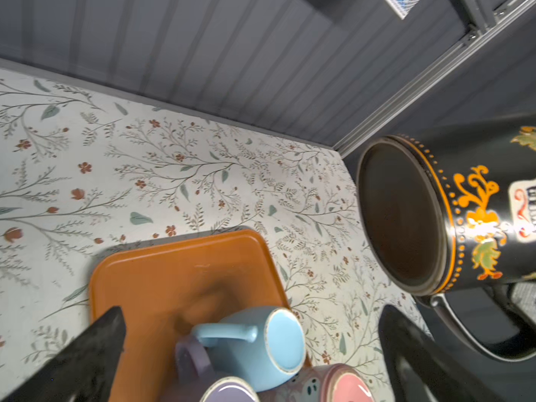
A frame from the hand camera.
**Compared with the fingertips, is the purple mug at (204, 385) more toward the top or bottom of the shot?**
bottom

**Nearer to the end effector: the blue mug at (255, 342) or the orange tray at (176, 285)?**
blue mug

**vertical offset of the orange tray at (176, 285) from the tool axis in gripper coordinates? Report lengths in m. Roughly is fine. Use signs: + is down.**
0.19

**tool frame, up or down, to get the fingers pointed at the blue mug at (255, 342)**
down

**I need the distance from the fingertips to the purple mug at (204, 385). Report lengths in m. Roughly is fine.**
0.19

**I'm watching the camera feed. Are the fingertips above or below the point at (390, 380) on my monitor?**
above

